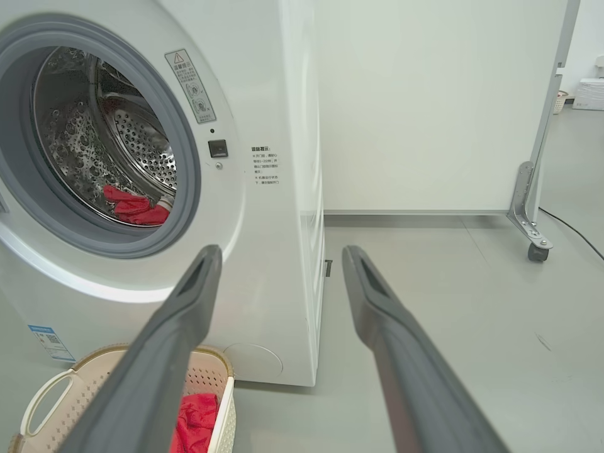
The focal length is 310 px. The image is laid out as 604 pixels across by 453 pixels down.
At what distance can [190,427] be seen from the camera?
1.605ft

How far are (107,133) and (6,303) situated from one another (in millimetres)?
643

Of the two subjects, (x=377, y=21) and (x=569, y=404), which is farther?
(x=377, y=21)

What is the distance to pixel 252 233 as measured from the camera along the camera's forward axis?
40.1cm

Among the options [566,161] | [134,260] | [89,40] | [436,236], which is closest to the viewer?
[89,40]

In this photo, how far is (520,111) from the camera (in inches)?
33.83

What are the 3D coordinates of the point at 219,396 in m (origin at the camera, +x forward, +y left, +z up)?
(0.514, 0.145, -0.300)

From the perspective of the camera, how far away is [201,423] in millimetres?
489

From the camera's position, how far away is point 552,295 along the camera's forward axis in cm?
78.8

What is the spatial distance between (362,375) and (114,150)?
724mm

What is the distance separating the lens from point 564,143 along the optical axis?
1852mm

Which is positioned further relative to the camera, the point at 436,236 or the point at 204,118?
the point at 436,236

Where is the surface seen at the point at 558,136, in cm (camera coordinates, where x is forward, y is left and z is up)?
(195.6, -149.6, 52.6)

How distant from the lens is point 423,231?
3.543 ft

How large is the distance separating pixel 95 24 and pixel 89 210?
31.2 cm

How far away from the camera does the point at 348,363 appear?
2.055 ft

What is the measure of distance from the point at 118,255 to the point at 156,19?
12.86 inches

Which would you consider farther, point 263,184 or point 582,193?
point 582,193

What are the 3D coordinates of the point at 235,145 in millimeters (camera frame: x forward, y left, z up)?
(363, 79, 96)

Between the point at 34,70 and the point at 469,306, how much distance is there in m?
0.95

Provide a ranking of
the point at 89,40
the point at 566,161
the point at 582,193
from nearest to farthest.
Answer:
the point at 89,40 → the point at 582,193 → the point at 566,161

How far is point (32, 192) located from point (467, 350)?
2.769ft

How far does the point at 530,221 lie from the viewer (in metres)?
0.98
